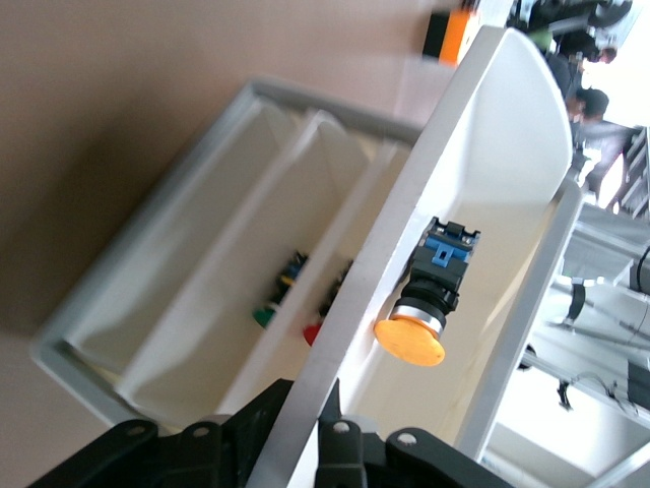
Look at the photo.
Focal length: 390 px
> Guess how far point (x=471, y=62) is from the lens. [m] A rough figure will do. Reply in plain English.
Looking through the camera, point (x=471, y=62) is about 0.18 m away.
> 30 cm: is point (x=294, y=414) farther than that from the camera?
No
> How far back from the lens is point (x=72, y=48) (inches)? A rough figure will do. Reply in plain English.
The camera is separated from point (x=72, y=48) by 9 in.
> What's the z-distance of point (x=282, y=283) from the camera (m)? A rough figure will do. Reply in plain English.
The z-distance from the camera to point (x=282, y=283) is 0.35 m.
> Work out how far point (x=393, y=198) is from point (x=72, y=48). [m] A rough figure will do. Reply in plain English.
In the real scene, point (x=393, y=198) and point (x=72, y=48) are separated by 0.21 m, point to point.
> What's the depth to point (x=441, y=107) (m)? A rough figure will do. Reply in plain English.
From the viewpoint of this photo, point (x=441, y=107) is 0.17 m away.
